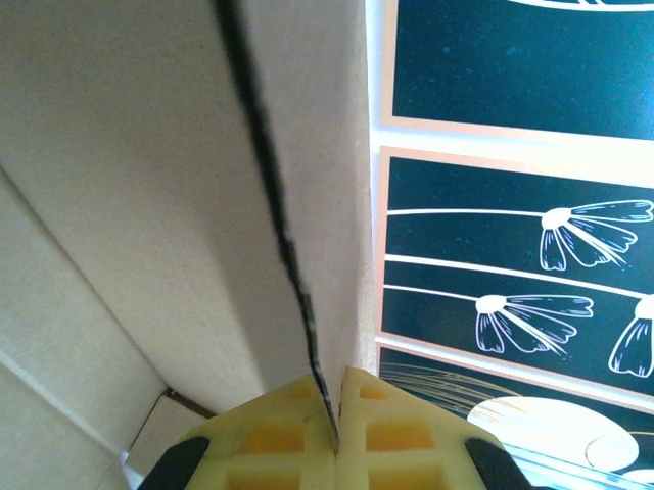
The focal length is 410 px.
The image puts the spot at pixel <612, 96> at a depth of 0.30 m.
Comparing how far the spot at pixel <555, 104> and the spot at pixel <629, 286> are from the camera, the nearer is the spot at pixel <555, 104>.
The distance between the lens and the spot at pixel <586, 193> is 0.36 m.
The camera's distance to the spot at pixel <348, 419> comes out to 0.07 m.
